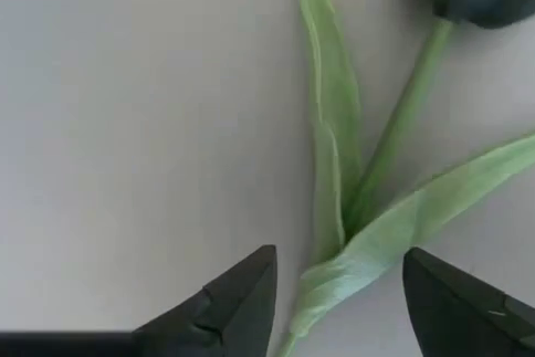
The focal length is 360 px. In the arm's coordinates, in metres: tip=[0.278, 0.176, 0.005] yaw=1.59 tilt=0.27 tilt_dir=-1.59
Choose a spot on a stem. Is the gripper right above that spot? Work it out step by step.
Stem: at (363, 202)
Spot straight below the gripper: (346, 253)
Offset right in the picture ~ 0.003 m
Offset up in the picture ~ 0.014 m
Picture right, in the arm's axes = (cos(yaw), sin(yaw)) = (cos(1.59), sin(1.59)) = (-0.019, 1.000)
Picture up, in the arm's axes = (-sin(yaw), cos(yaw)) = (-1.000, -0.019)
Move = offset right * picture right + offset up * picture up = 0.003 * (-0.019, 1.000) + 0.014 * (-1.000, -0.019) = (-0.014, 0.003) m
Target = tip + move = (0.278, 0.176) + (-0.014, 0.003) = (0.264, 0.179) m
Distance to move = sqrt((-0.014)**2 + 0.003**2) = 0.014 m
Lined up (within 0.02 m)? 0.014 < 0.02, so yes
